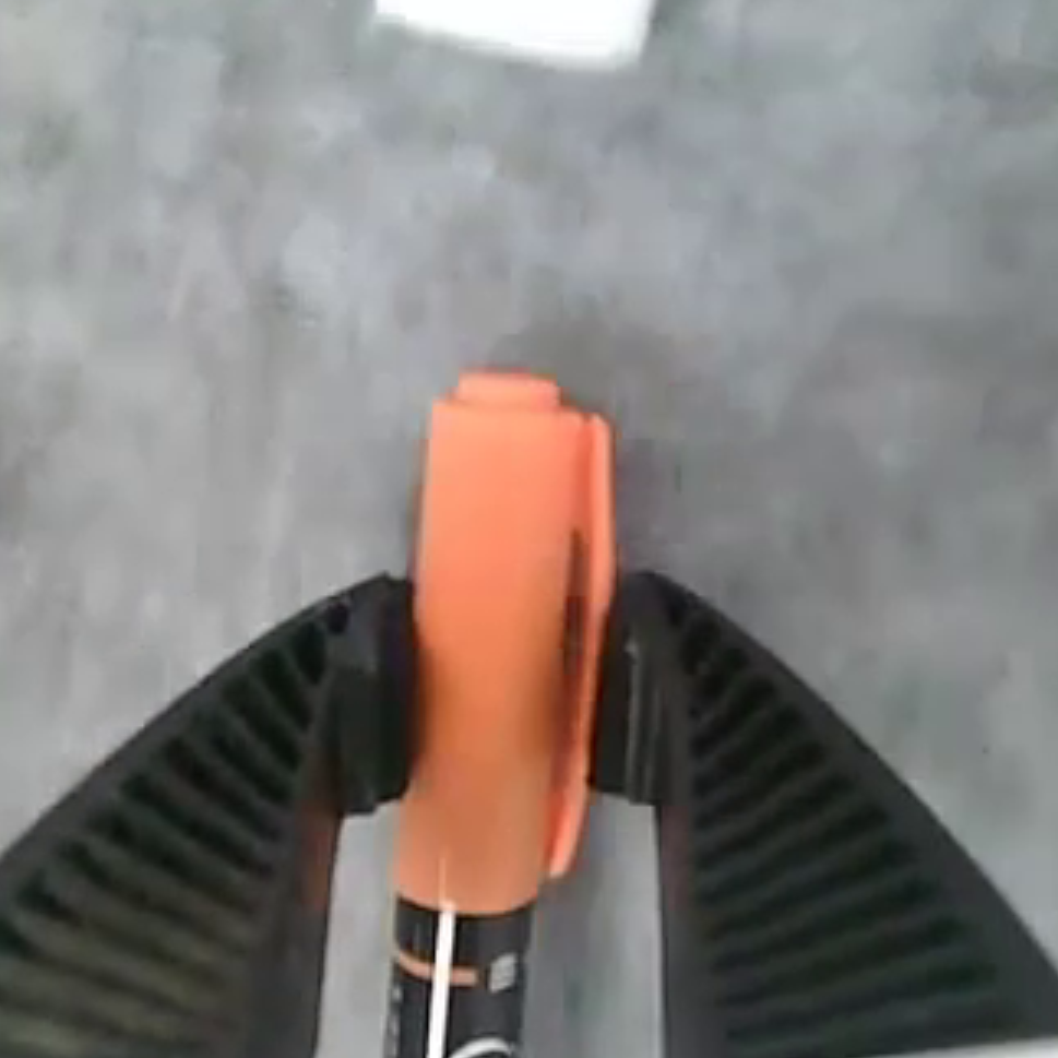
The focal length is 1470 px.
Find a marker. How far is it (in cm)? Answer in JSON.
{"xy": [515, 509], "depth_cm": 11.3}
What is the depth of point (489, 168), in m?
0.127
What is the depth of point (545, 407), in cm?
11.5
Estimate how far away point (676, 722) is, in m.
0.106
